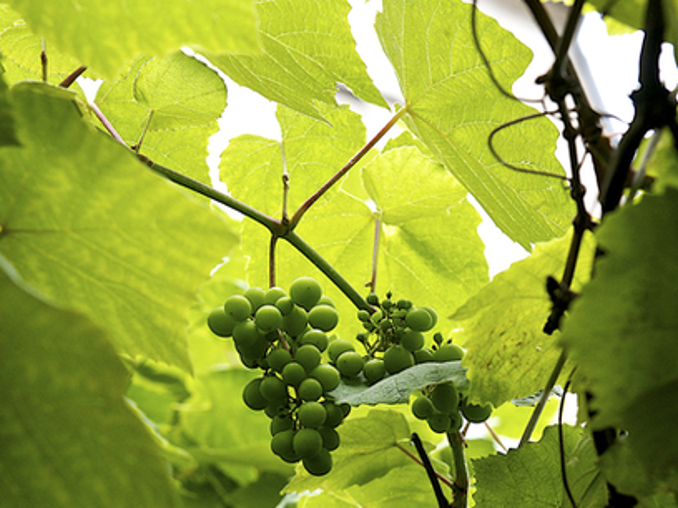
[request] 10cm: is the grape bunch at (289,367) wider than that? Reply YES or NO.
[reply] NO
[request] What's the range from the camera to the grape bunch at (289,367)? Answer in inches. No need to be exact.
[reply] 25in
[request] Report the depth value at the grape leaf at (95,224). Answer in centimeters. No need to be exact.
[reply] 47cm
